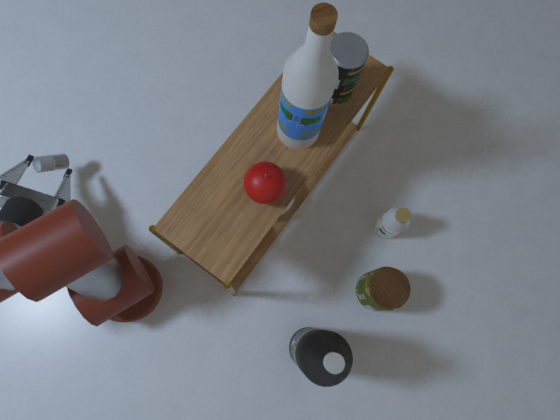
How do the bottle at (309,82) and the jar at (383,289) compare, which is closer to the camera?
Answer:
bottle
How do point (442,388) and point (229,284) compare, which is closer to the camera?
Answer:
point (229,284)
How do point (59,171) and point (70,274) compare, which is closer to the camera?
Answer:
point (70,274)
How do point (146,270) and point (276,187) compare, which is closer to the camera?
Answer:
point (276,187)
